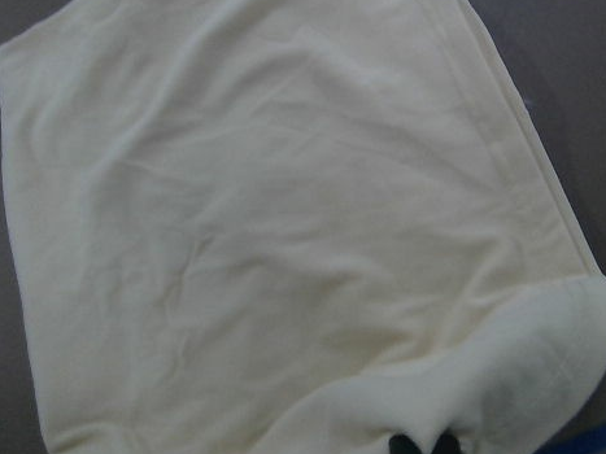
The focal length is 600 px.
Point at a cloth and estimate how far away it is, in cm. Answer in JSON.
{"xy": [297, 243], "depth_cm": 31.8}
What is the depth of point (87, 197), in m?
0.34
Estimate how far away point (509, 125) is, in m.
0.33
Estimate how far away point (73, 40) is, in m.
0.36
